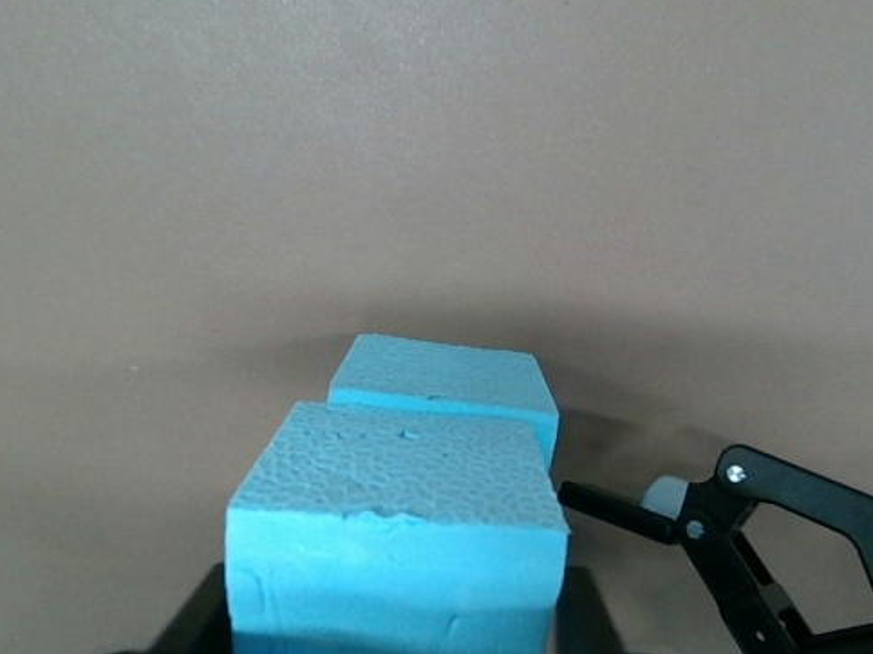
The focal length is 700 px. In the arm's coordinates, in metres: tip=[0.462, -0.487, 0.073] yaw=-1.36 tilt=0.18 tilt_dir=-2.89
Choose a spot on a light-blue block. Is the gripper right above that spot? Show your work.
Light-blue block: pixel (387, 369)
Spot straight below the gripper: (402, 596)
Error right in the image ≈ -0.004 m
Error up in the image ≈ 0.044 m
Image right, in the arm's axes = (cos(yaw), sin(yaw)) = (cos(-1.36), sin(-1.36)) = (0.209, -0.978)
Image up, in the arm's axes = (-sin(yaw), cos(yaw)) = (0.978, 0.209)
Move = error right · image right + error up · image up = -0.004 · (0.209, -0.978) + 0.044 · (0.978, 0.209) = (0.042, 0.013) m
Goal = tip + move = (0.462, -0.487) + (0.042, 0.013) = (0.504, -0.474) m
Length of the move = √(0.042² + 0.013²) = 0.044 m
Lined up (within 0.02 m)? 0.044 ≥ 0.02, so no
